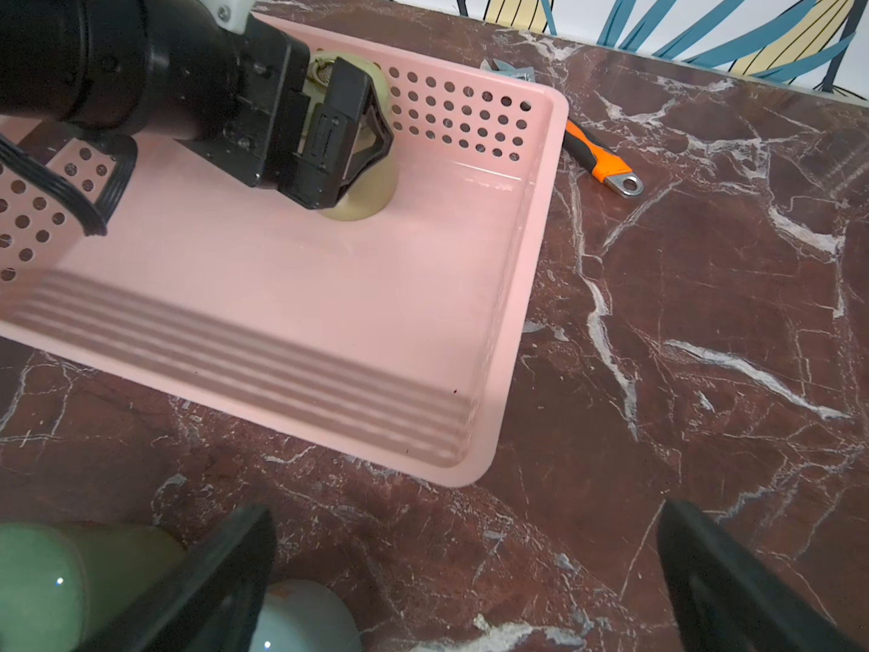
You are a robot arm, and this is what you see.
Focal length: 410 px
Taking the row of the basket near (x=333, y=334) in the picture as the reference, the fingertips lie below it.
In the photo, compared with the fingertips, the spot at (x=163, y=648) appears lower.
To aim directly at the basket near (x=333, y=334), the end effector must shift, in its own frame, down.
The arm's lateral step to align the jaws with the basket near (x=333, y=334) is 9.4 centimetres to the left.
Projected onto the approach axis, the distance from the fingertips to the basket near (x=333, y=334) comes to 18.0 centimetres.
